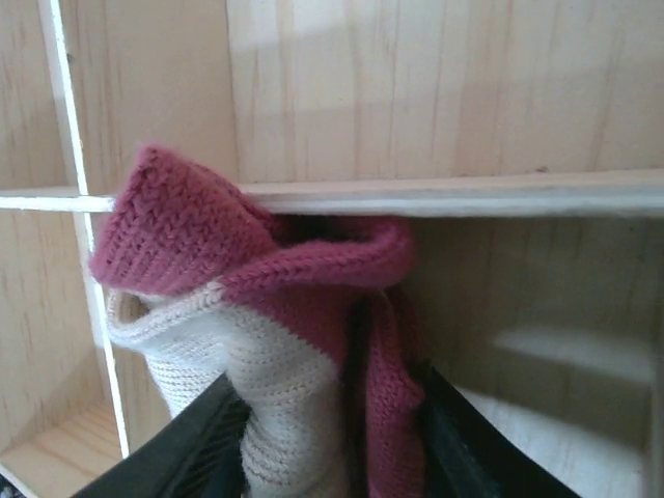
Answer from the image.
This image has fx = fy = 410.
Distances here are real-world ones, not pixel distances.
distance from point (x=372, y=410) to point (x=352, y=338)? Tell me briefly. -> The distance of point (x=372, y=410) from point (x=352, y=338) is about 13 mm.
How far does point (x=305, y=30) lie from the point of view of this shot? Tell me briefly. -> The camera sees point (x=305, y=30) at a depth of 103 mm.
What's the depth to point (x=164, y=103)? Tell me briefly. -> In camera coordinates, point (x=164, y=103) has a depth of 100 mm.
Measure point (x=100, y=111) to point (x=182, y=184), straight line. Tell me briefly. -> Going straight from point (x=100, y=111) to point (x=182, y=184) covers 50 mm.
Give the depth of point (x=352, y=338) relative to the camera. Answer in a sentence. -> The estimated depth of point (x=352, y=338) from the camera is 79 mm.
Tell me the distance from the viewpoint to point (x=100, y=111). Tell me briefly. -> The depth of point (x=100, y=111) is 88 mm.
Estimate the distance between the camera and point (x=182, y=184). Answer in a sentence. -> The estimated depth of point (x=182, y=184) from the camera is 55 mm.
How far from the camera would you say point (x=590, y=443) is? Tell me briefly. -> The scene depth at point (x=590, y=443) is 85 mm.
